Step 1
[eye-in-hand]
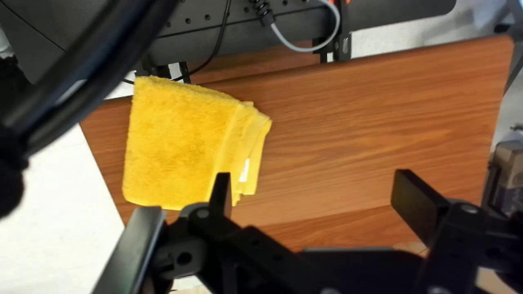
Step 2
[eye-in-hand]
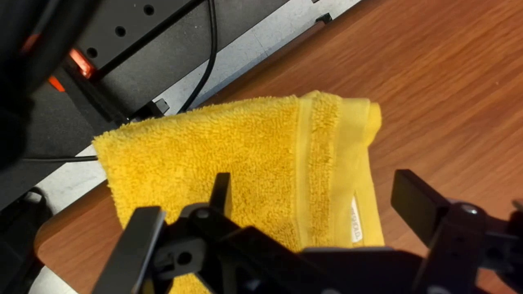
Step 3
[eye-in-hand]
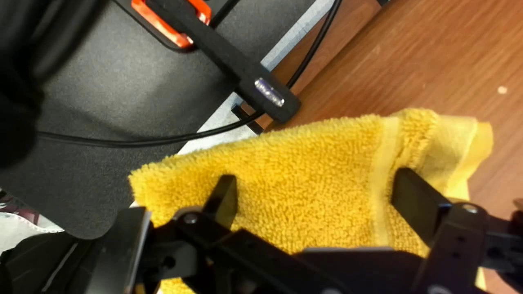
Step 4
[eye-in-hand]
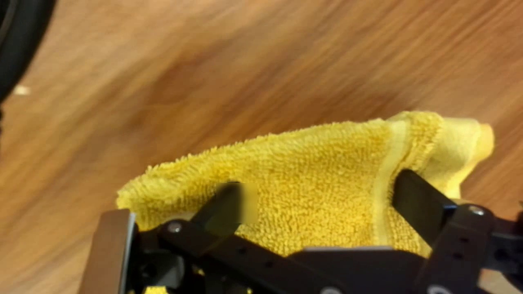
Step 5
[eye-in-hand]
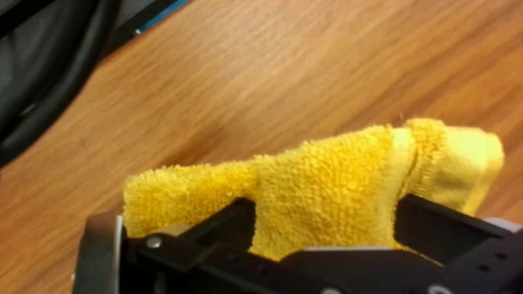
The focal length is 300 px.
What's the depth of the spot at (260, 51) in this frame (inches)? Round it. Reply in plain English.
6 in from the camera.
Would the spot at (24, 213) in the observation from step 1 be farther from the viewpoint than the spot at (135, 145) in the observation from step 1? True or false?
true
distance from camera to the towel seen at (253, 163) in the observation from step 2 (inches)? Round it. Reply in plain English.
It's about 7 in away.
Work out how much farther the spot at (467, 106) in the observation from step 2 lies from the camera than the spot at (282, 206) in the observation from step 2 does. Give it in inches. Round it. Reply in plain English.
Looks like 2 in.
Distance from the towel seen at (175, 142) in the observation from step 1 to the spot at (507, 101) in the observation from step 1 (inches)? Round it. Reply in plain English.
About 53 in, straight-line.
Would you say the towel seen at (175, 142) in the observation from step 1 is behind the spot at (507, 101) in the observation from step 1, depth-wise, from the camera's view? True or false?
false
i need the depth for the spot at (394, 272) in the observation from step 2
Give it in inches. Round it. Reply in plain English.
Somewhere near 3 in.
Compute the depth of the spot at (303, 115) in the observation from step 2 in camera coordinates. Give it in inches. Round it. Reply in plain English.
It's 7 in away.
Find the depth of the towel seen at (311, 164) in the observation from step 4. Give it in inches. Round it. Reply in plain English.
6 in from the camera.
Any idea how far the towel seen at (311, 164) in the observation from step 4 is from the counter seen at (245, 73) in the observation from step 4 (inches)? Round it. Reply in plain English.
Looks like 2 in.
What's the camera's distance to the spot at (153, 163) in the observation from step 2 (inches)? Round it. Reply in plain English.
About 7 in from the camera.
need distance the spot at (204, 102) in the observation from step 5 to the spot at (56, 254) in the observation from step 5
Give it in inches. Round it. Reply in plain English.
It's about 4 in.
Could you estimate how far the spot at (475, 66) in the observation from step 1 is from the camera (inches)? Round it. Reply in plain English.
Estimated at 16 in.
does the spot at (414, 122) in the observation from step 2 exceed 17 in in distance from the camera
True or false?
false
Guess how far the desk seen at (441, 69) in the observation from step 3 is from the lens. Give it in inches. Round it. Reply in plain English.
The desk seen at (441, 69) in the observation from step 3 sits about 7 in away.
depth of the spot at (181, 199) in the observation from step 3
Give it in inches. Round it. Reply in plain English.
6 in from the camera.
